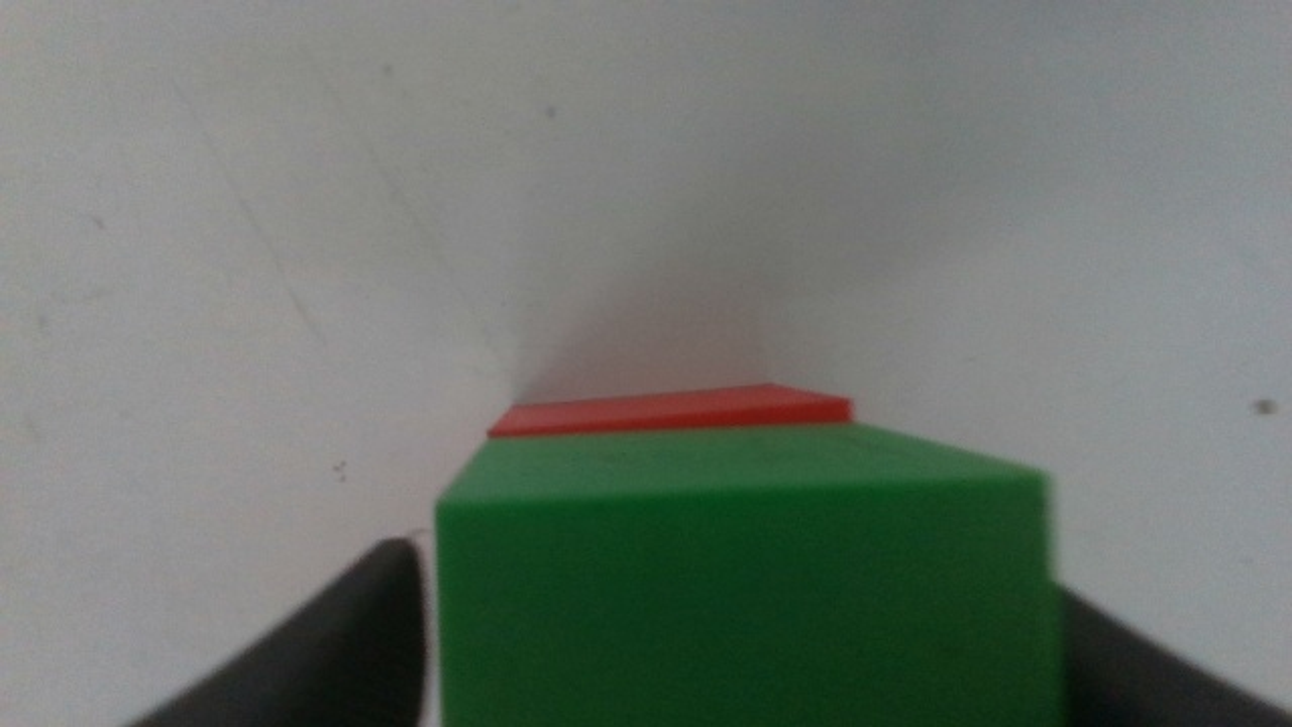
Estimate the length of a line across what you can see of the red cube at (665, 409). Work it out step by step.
Physical size ≈ 6.4 cm
Opposite edges: (502, 417), (851, 401)
Size in the image = √((851 − 502)² + (417 − 401)²) = 349 px
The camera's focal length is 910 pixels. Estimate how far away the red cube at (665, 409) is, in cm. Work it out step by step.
Distance = focal length × physical size / size in the image = 910 × 6.4 / 349 = 16.7 cm
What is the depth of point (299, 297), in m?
0.17
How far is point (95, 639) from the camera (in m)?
0.17
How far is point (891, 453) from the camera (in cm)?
9.6
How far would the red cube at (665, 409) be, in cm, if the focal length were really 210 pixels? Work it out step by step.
Distance = focal length × physical size / size in the image = 210 × 6.4 / 349 = 3.9 cm
